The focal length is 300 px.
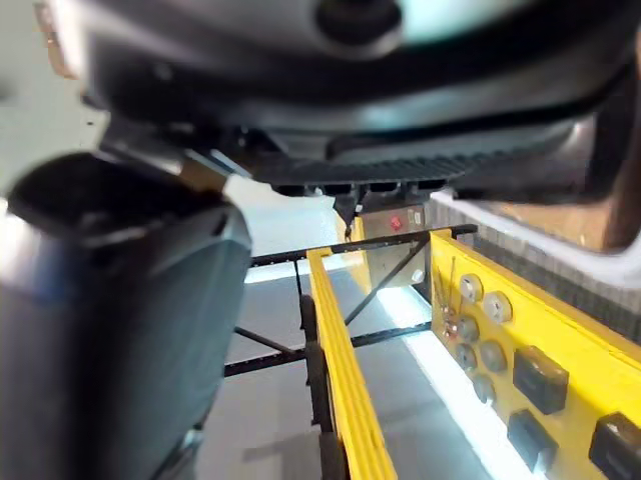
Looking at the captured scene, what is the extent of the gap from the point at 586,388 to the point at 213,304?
825 mm

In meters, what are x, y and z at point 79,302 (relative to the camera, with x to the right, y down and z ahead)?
(-0.040, 0.009, 0.049)

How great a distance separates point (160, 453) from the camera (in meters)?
0.072

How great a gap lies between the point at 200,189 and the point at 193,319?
29mm

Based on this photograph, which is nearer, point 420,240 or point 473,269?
point 473,269

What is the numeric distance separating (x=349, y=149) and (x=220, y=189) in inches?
1.18

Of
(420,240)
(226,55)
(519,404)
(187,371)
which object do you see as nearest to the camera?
(226,55)

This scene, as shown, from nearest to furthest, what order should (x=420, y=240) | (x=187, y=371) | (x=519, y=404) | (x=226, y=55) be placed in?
(x=226, y=55)
(x=187, y=371)
(x=519, y=404)
(x=420, y=240)

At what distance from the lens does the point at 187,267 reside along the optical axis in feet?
0.204

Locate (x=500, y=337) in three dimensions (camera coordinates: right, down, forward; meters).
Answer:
(0.488, 0.257, 0.855)

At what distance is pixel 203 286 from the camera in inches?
2.68

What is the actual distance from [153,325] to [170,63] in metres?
0.047

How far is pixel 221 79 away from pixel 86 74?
0.021 m

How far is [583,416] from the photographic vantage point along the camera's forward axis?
2.059 feet

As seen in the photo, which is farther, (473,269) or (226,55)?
(473,269)

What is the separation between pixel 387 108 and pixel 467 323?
1.087m

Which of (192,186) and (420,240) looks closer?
(192,186)

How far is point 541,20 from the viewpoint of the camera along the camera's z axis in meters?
0.044

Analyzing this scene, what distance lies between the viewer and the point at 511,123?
2.13 inches

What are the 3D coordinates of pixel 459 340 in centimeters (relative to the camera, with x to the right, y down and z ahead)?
(46.1, 32.8, 105.6)

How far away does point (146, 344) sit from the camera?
2.39 inches

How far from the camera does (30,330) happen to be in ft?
0.160

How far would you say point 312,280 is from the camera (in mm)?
929
